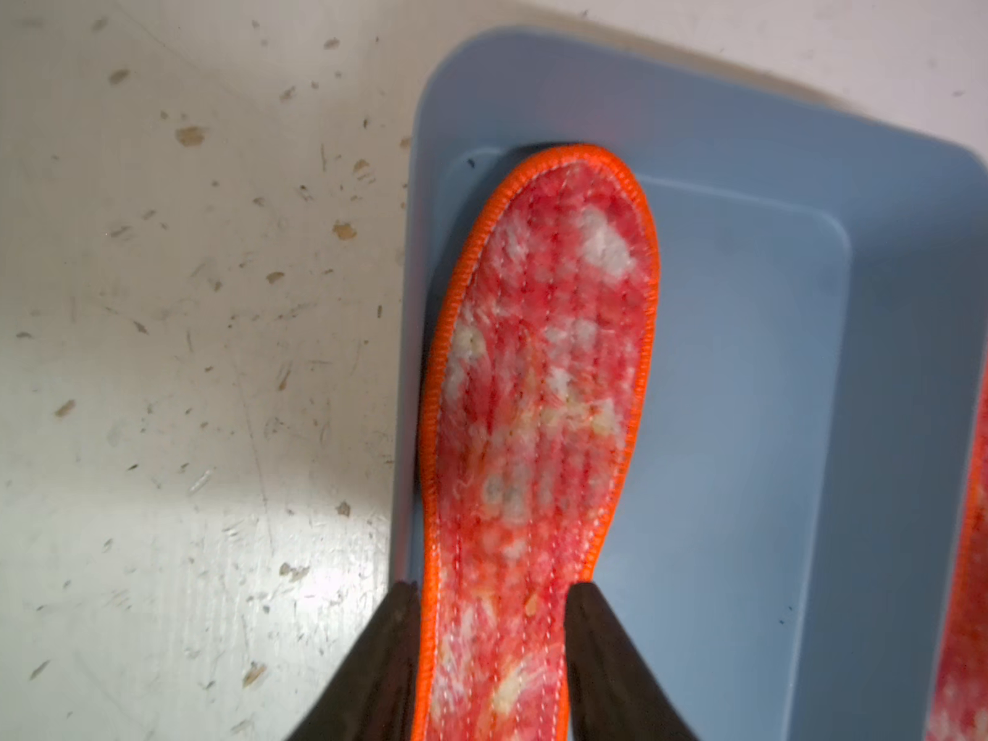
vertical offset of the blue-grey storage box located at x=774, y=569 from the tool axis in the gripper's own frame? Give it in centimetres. 5.7 centimetres down
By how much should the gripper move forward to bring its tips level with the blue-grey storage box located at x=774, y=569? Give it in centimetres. 5.4 centimetres
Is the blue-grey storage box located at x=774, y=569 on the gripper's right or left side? right
